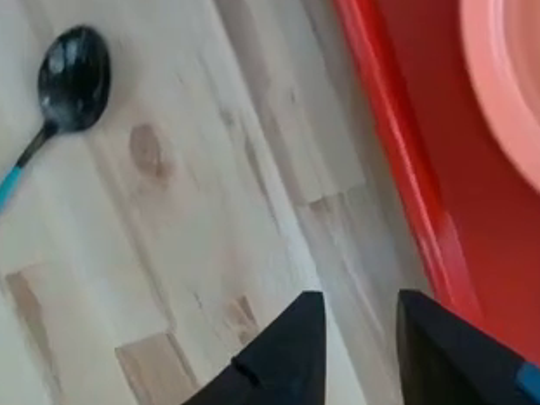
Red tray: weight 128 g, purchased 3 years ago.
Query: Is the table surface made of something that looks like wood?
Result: Yes, it looks like wood.
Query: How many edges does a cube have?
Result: A cube has 12 edges.
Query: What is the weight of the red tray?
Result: The red tray weighs 128 g.
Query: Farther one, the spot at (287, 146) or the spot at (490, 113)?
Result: spot at (287, 146)
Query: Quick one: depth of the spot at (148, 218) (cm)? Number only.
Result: 33.0
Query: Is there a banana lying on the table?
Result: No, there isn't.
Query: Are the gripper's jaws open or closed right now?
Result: The gripper is open, with a gap between its two jaws.
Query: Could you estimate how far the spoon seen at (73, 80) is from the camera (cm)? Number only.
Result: 30.1
